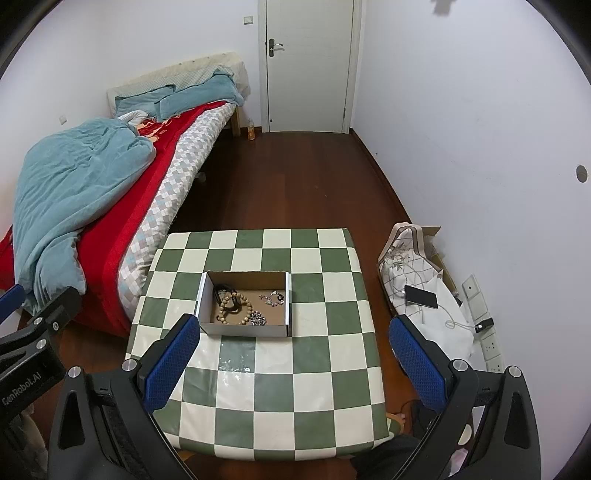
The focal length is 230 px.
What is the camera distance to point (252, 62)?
152.7 cm

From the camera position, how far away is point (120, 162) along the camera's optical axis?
26.27 inches

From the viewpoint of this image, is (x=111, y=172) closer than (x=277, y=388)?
No

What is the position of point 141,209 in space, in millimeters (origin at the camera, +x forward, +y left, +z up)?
(643, 521, 140)

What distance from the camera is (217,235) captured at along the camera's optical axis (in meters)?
0.62

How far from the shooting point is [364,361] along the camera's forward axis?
408 mm

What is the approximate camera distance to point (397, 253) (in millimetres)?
864

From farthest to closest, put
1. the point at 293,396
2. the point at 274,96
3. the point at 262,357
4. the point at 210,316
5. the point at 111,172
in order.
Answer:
the point at 274,96 → the point at 111,172 → the point at 210,316 → the point at 262,357 → the point at 293,396

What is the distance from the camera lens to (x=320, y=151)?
74.02 inches

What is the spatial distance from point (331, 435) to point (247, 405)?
6.60 inches

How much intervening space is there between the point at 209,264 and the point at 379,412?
521mm

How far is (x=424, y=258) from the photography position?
890 mm

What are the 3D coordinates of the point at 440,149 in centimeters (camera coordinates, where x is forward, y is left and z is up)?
(83.8, -69.3, 48.2)

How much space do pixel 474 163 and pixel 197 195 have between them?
1598mm

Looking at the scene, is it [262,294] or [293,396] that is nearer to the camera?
[293,396]

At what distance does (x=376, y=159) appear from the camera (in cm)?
165.0

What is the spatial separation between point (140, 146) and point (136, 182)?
20.0 cm

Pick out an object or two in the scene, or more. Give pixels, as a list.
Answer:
- wooden bead bracelet (236, 308)
